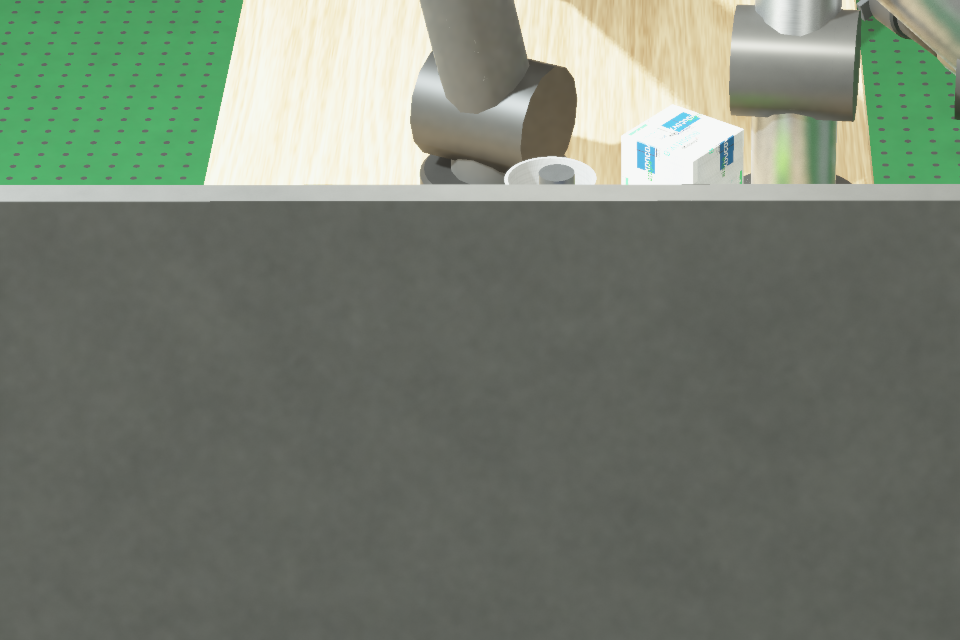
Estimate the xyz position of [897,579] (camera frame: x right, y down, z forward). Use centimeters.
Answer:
(25.9, 16.1, 235.3)

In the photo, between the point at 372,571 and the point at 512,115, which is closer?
the point at 372,571

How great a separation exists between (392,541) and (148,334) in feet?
0.677

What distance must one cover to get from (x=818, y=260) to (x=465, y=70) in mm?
1099

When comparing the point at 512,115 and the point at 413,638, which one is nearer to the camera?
the point at 413,638

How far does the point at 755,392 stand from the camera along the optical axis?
7.503ft

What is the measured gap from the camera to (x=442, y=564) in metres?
2.361

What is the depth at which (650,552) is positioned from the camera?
235.0 cm

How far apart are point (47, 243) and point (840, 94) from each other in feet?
3.757

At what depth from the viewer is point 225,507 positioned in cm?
234.6

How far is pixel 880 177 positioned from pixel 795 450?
259.7cm

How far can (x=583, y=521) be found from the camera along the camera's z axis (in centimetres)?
234.0

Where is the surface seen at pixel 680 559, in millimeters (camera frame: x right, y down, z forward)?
(124, 149, 2352)

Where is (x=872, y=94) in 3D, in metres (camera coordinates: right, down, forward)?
(0.525, -0.301, 5.069)

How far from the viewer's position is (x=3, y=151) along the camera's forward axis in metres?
4.990

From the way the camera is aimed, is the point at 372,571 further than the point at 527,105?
No

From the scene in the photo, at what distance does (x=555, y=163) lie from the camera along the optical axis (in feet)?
10.850

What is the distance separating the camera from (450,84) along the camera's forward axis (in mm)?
3327

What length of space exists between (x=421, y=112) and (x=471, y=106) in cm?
5.5

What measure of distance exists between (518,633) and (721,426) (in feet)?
0.655

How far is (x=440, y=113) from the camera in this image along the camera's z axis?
3.358m
